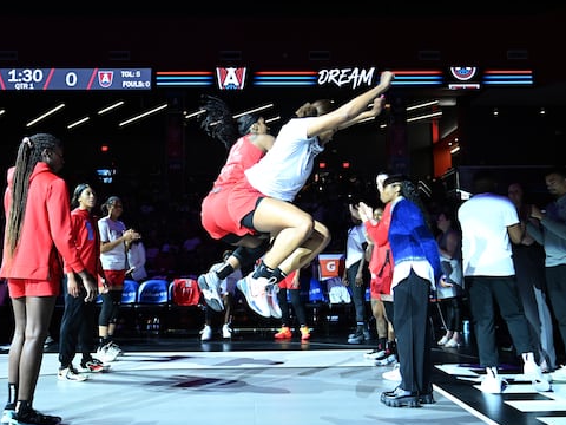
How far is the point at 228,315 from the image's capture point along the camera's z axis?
27.8 ft

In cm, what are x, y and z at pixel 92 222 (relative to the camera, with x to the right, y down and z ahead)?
(-184, 10, 527)

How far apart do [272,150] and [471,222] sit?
225 centimetres

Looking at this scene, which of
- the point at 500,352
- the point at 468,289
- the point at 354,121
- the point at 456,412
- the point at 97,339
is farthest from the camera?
the point at 97,339

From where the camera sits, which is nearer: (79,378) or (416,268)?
(416,268)

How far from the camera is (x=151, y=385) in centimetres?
494

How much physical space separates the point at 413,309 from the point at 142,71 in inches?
431

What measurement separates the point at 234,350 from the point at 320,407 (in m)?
3.27

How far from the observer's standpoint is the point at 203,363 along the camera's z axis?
20.3 feet

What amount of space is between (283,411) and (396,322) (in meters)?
1.08

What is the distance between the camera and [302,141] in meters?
3.12

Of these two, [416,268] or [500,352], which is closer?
[416,268]

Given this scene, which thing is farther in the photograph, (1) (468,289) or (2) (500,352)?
(2) (500,352)

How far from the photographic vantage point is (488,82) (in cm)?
1387

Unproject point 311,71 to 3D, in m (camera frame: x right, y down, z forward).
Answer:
(0.71, -3.50, 13.86)

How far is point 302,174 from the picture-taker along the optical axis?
129 inches

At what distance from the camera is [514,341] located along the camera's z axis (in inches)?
180

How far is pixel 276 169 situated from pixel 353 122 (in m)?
0.51

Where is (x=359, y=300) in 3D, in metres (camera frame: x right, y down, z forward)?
(1.04, 1.20, 7.61)

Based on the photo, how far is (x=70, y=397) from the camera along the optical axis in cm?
443

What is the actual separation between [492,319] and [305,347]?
10.6 feet

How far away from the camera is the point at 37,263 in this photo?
3444 mm

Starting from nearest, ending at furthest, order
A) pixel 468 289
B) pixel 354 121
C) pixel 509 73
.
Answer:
pixel 354 121 < pixel 468 289 < pixel 509 73
